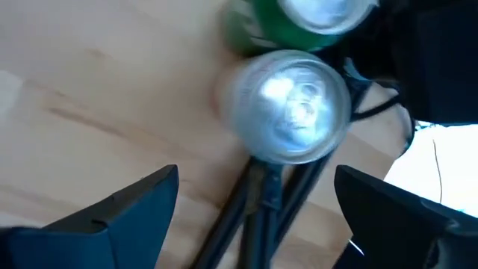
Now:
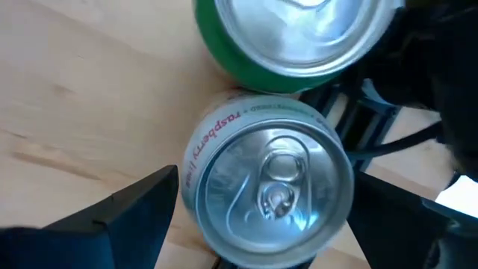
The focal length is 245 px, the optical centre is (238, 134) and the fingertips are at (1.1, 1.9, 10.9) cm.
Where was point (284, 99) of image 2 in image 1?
[303, 52]
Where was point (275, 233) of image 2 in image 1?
[297, 142]
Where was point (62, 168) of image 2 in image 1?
[90, 125]
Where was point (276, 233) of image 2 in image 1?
[298, 143]
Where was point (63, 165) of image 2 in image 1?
[91, 122]
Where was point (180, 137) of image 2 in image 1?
[196, 101]
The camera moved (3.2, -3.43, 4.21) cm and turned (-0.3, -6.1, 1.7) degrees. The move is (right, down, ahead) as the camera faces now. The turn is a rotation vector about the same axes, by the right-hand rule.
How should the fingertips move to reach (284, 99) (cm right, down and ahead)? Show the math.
Same point in image 1: (303, 52)
Lens distortion: small
Corrected for the turn = (303, 52) rotated by (0.3, 6.1, -1.7) degrees = (329, 45)
Shift in y = 45 - 99 = -54 px
Pixels from centre = 45 - 134 = -89 px
Depth = (focal length * move down - pixels from centre * move ahead) / shift = (245 * (-3.43) - (-89) * 4.21) / (-54) = (-840.35 - (-374.69)) / (-54) = -465.66 / (-54) = 8.6 cm
Right of the camera = (x - centre x) * depth / focal length = (284 - 238) * 8.6 / 245 = 1.6 cm
Down from the camera = (y - centre y) * depth / focal length = (99 - 134) * 8.6 / 245 = -1.2 cm
Offset = (right, down, depth) - fingertips = (1.6, -1.2, 8.6) - (1.1, 1.9, 10.9) = (0.5, -3.1, -2.3) cm
Is that point where the fingertips would close? no
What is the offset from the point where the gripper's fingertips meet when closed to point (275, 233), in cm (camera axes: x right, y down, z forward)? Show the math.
Same point in image 1: (297, 142)
Lens distortion: small
Corrected for the turn = (297, 142) rotated by (0.3, 6.1, -1.7) degrees = (326, 139)
Shift in y = 139 - 233 = -94 px
Pixels from centre = 139 - 134 = 5 px
Depth = (focal length * move down - pixels from centre * move ahead) / shift = (245 * (-3.43) - 5 * 4.21) / (-94) = (-840.35 - 21.05) / (-94) = -861.4 / (-94) = 9.2 cm
Right of the camera = (x - centre x) * depth / focal length = (275 - 238) * 9.2 / 245 = 1.4 cm
Down from the camera = (y - centre y) * depth / focal length = (233 - 134) * 9.2 / 245 = 3.7 cm
Offset = (right, down, depth) - fingertips = (1.4, 3.7, 9.2) - (1.1, 1.9, 10.9) = (0.3, 1.8, -1.7) cm
Is that point where the fingertips would close? maybe
